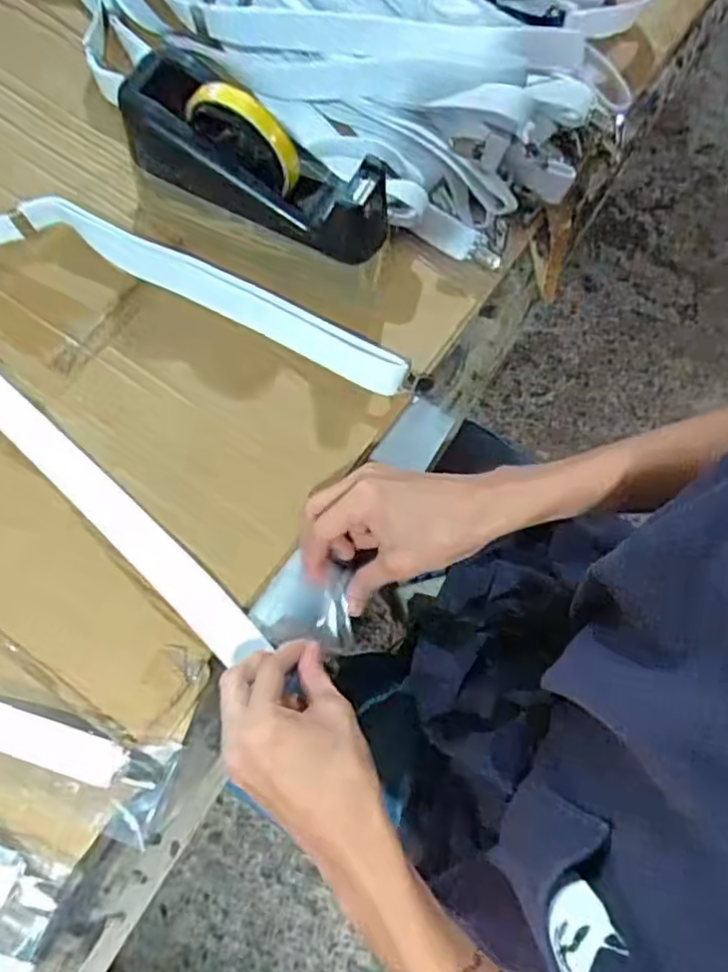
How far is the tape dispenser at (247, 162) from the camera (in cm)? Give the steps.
Edge pixels: (120, 85), (387, 237)
Actual size ≈ 20.8 cm
Size in the image = √((387 − 120)² + (237 − 85)²) = 307 px
Focal length ≈ 660 px
Depth = focal length × actual size ÷ size in the image = 660 × 20.8 ÷ 307 = 44.7 cm
